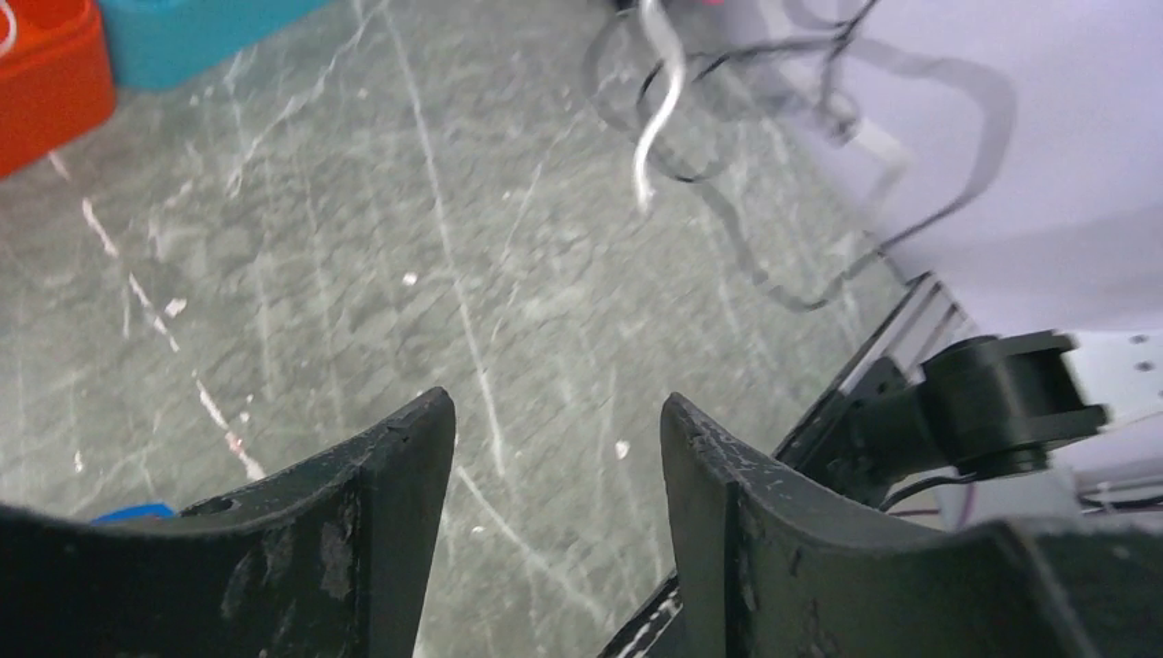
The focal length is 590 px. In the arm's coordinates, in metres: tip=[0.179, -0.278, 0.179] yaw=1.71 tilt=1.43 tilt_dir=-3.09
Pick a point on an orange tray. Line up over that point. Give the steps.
Orange tray: at (58, 99)
Where the gripper would land: (382, 524)
Error right in the picture ≈ -0.174 m
Error up in the picture ≈ 0.152 m
Picture right, in the arm's axes = (cos(yaw), sin(yaw)) = (cos(1.71), sin(1.71)) = (-0.139, 0.990)
Picture up, in the arm's axes = (-sin(yaw), cos(yaw)) = (-0.990, -0.139)
Move = error right · picture right + error up · picture up = -0.174 · (-0.139, 0.990) + 0.152 · (-0.990, -0.139) = (-0.126, -0.193) m
Target = tip + move = (0.179, -0.278) + (-0.126, -0.193) = (0.053, -0.471) m
Distance to move = √((-0.126)² + (-0.193)²) = 0.230 m
Lined up before moving (within 0.02 m)? 0.230 ≥ 0.02, so no
